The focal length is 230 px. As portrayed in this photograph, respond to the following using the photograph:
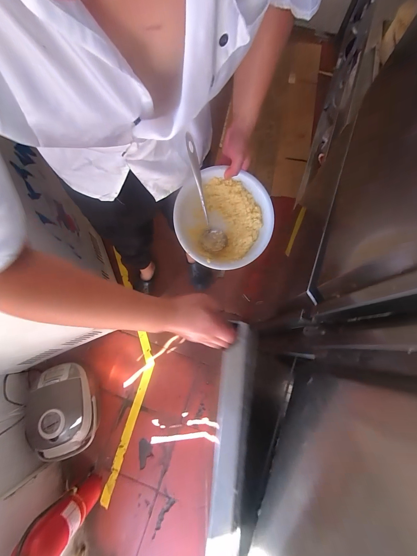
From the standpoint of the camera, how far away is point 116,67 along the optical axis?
0.21m

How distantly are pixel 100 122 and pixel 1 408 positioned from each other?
4.199 feet

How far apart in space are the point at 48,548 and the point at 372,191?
1.39 meters

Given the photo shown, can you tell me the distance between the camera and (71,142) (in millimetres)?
297

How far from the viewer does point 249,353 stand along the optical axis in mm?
436

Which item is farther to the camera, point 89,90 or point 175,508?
point 175,508

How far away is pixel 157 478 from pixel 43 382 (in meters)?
0.70

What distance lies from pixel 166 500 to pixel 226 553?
1031 mm

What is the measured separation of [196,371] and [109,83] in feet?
4.08

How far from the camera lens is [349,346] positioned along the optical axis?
0.29 m

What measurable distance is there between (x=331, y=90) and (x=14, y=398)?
242.2 cm

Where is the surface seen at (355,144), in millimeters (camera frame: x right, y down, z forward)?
(321, -291, 510)

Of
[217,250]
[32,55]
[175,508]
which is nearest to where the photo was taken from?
[32,55]

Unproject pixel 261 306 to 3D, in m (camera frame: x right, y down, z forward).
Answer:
(0.279, 0.148, 1.223)

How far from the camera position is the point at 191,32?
199 mm

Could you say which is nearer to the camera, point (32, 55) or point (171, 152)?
point (32, 55)

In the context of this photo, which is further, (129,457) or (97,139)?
(129,457)

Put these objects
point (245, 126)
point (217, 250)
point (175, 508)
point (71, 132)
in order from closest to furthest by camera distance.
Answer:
point (71, 132) → point (245, 126) → point (217, 250) → point (175, 508)

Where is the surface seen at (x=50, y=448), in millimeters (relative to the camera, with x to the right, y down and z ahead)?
(-672, 723, 990)

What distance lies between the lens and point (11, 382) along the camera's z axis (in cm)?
109.5

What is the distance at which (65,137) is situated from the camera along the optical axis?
0.28 meters

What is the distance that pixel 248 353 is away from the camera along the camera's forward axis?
1.430 feet

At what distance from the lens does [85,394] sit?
106.7 cm
